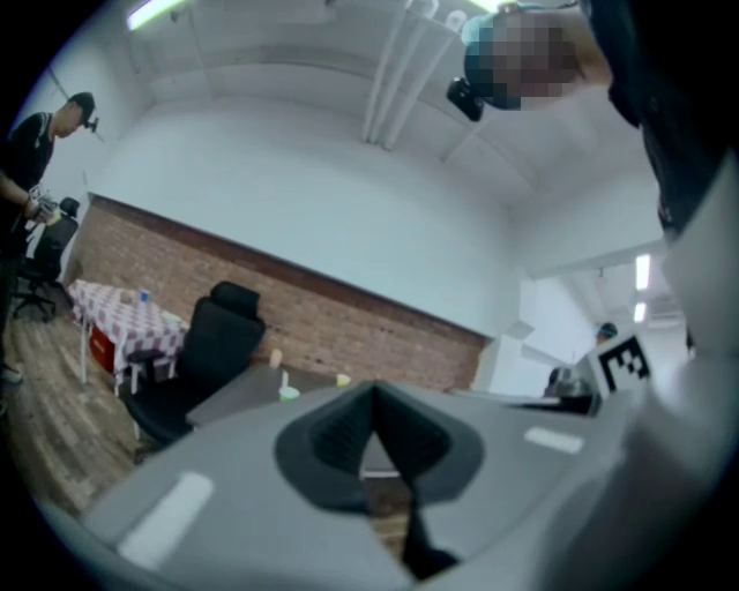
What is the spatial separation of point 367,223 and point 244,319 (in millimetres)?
1038

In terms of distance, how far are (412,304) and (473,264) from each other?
754 millimetres

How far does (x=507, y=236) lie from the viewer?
165.6cm

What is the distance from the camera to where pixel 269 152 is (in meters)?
1.043

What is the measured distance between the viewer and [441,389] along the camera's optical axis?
1372 mm

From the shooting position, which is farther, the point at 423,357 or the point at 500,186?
the point at 500,186

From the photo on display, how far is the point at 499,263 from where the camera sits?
5.089 ft

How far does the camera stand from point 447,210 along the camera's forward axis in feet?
4.663

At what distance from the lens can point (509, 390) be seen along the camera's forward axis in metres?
1.385

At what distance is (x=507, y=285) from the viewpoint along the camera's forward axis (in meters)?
1.481

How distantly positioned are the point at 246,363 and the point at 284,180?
4.116ft

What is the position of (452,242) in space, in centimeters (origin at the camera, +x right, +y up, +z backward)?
(70.5, 45.4, -138.9)

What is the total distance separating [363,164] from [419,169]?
55.5cm

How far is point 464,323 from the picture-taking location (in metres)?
1.338

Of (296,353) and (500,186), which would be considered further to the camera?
(500,186)

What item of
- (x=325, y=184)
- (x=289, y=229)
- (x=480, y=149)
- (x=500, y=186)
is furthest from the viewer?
(x=500, y=186)

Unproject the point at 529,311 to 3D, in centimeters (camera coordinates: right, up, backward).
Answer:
(153.1, -14.9, -133.3)

